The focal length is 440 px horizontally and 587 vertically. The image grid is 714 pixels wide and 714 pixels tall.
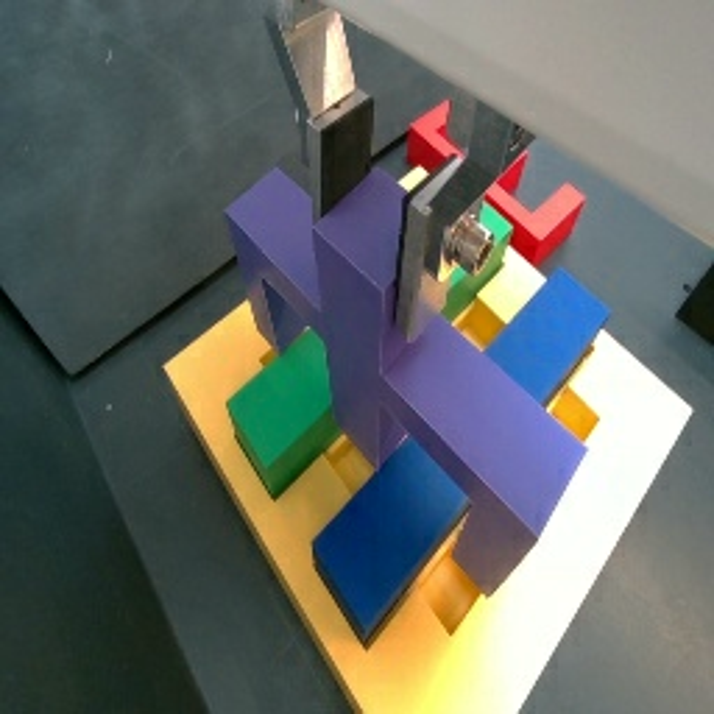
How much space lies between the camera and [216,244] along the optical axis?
36.3 centimetres

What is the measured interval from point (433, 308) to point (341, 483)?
0.395 ft

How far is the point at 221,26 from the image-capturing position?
13.87 inches

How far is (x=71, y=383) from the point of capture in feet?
1.068

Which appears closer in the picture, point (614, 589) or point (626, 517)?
point (626, 517)

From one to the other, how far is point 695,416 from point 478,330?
17.0cm

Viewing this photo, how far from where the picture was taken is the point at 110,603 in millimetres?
222

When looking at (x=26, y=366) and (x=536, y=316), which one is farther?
(x=26, y=366)

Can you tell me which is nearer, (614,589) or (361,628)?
(361,628)

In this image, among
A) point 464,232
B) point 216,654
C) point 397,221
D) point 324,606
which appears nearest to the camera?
point 464,232

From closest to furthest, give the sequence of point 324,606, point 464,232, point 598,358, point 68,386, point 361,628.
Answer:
point 464,232 < point 361,628 < point 324,606 < point 598,358 < point 68,386

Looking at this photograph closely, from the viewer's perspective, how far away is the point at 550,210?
370 mm

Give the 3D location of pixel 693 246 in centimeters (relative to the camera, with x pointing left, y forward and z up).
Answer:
(-31.5, 39.5, 7.8)

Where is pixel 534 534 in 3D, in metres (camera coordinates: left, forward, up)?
(-0.055, 0.128, -0.039)

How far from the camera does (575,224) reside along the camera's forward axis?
0.407 meters

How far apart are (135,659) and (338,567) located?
11.3 cm

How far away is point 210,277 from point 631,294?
360mm

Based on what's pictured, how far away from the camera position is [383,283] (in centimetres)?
12.6

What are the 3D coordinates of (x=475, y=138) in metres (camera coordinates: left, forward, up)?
(-0.029, 0.099, 0.038)

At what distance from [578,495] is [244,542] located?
0.197 meters

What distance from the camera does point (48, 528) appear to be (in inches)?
8.44

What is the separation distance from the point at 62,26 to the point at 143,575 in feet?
0.935

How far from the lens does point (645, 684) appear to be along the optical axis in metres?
0.243
